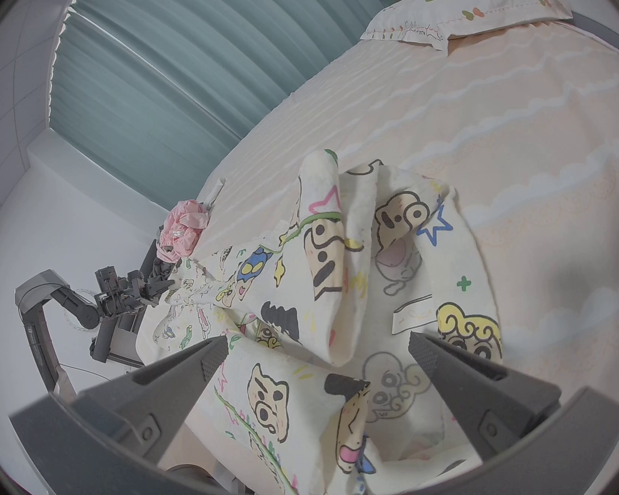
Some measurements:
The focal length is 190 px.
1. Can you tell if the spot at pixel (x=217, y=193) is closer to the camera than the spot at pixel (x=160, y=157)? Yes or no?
Yes
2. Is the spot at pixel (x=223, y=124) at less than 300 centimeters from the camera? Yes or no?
Yes
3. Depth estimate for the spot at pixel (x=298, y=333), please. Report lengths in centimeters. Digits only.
9.5
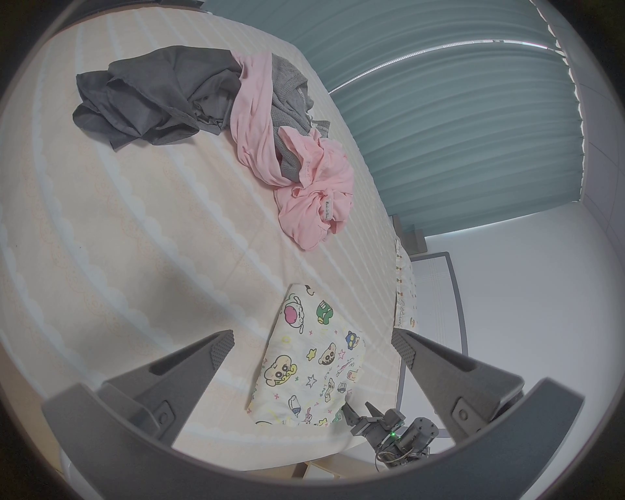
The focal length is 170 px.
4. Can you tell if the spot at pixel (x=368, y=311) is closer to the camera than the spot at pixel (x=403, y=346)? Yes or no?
No
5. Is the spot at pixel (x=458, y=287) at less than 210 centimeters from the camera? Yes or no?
Yes
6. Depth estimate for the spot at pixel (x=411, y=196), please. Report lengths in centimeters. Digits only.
140.3
